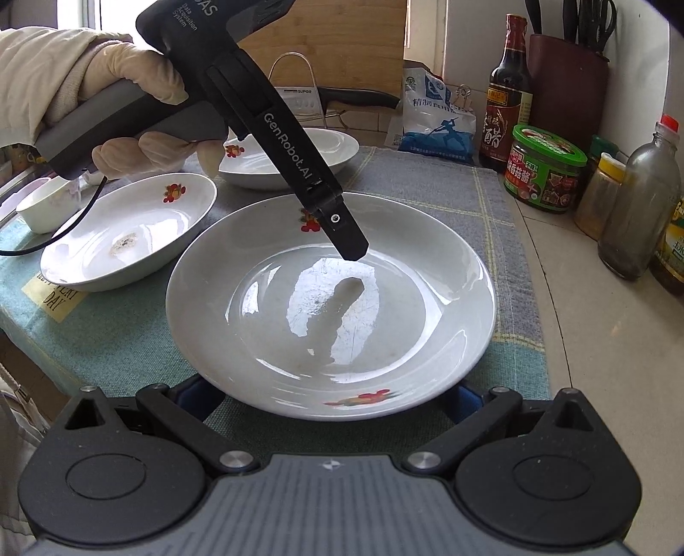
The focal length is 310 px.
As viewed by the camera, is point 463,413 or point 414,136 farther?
point 414,136

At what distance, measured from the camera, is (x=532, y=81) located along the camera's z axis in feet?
0.982

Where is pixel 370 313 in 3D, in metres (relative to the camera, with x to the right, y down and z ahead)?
(0.021, 0.010, 0.169)

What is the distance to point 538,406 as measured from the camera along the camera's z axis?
7.8 cm

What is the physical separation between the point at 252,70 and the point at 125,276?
16.0cm

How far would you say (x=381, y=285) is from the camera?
18.2 cm

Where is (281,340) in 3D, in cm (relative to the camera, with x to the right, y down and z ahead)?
(-2.5, 2.4, 15.8)

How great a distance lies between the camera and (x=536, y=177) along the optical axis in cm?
29.3

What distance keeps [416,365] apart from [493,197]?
0.909 ft

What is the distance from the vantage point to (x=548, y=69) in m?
0.277

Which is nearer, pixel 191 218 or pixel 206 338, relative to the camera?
pixel 206 338

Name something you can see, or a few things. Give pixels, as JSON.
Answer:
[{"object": "bowl", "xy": [47, 205]}]

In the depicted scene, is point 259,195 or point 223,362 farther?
point 259,195

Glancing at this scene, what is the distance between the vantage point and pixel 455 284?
16.8 cm

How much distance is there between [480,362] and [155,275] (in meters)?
0.237

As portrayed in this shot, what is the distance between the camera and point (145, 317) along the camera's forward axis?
0.630 ft

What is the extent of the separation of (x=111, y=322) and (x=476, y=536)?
9.29 inches

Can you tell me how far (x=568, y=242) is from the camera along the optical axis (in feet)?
0.863
